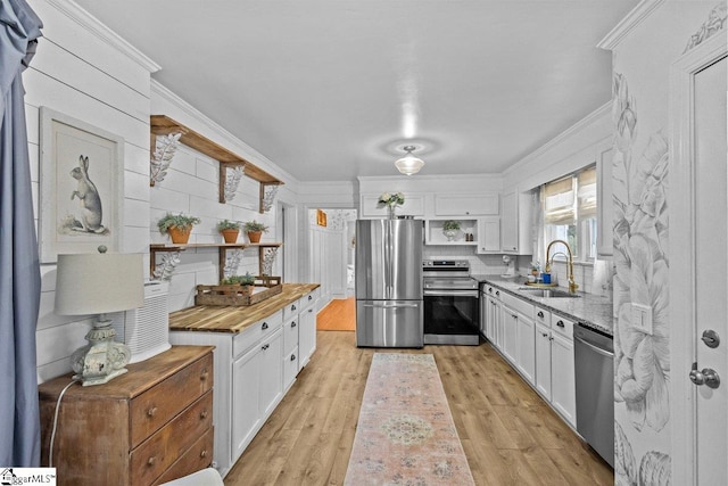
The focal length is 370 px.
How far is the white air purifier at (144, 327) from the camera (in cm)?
178.3
